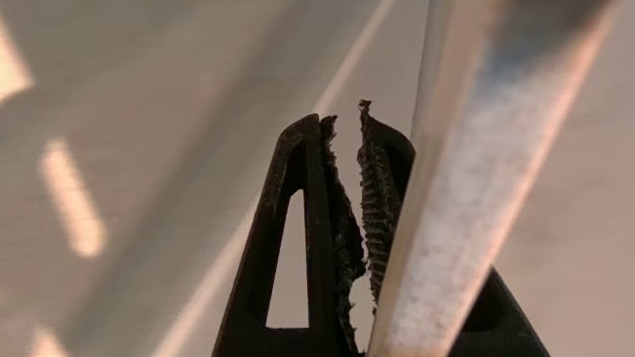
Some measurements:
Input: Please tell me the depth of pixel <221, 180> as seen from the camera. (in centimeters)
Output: 32.9 cm.
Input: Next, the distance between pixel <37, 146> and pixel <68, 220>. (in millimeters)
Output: 36 mm.
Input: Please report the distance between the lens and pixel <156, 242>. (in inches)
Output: 11.9 in.
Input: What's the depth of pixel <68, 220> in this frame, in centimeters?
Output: 25.9 cm.
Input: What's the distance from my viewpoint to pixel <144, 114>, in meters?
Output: 0.281 m.
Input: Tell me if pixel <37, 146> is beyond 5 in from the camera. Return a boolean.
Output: True
